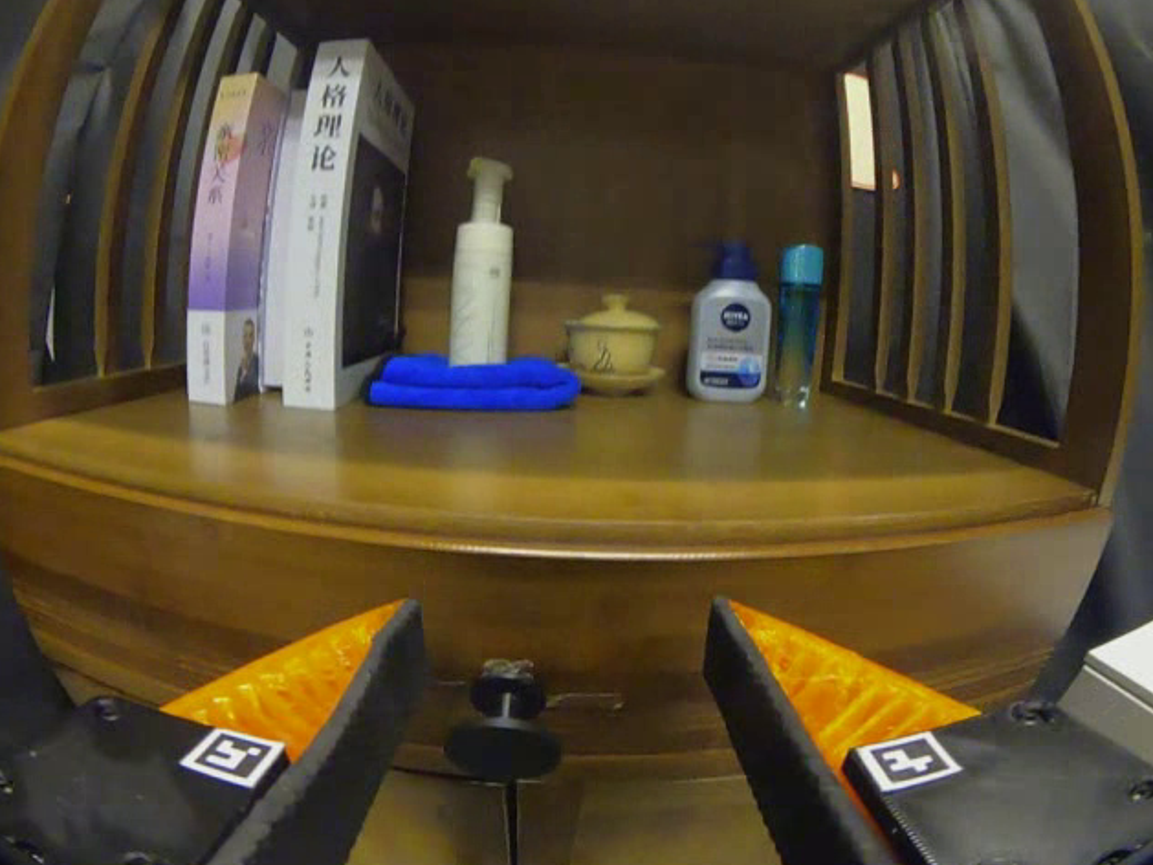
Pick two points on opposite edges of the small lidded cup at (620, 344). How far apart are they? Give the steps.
Physical size ≈ 6.8 cm
Opposite edges: (565, 349), (656, 341)
Apparent size = sqrt((656 - 565)^2 + (349 - 341)^2) = 91 px
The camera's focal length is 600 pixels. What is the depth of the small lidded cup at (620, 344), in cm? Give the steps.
Depth = focal length * physical size / apparent size = 600 * 6.8 / 91 = 44.8 cm
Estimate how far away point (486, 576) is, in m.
0.18
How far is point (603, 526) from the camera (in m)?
0.19
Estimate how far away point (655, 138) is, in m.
0.51
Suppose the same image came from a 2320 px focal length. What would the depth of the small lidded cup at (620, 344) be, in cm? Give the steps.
Depth = focal length * physical size / apparent size = 2320 * 6.8 / 91 = 173.4 cm
